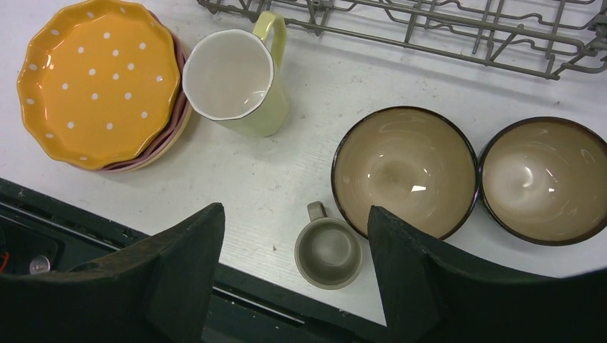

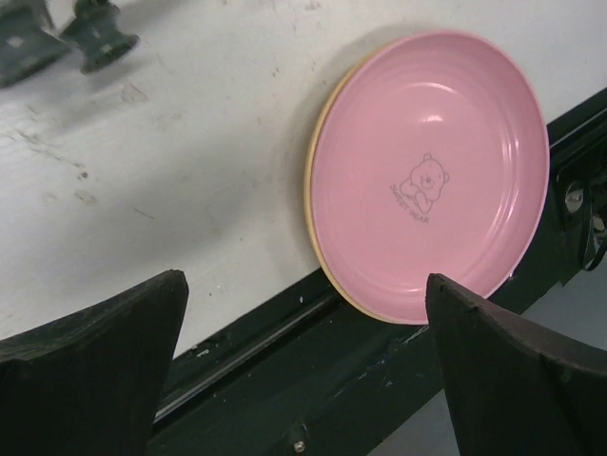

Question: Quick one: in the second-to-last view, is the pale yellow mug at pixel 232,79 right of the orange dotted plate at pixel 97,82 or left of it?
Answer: Right.

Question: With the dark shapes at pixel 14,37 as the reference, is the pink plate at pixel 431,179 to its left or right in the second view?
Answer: Right.

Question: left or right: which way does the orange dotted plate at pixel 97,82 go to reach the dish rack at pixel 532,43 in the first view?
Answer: Right.

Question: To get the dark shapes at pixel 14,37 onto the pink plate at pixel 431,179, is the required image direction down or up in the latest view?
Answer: Down.

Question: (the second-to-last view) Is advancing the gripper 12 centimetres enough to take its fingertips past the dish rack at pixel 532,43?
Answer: Nope.

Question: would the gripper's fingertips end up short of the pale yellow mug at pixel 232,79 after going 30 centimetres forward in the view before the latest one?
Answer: Nope.

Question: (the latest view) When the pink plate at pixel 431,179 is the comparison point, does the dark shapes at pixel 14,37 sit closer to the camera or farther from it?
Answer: Closer.

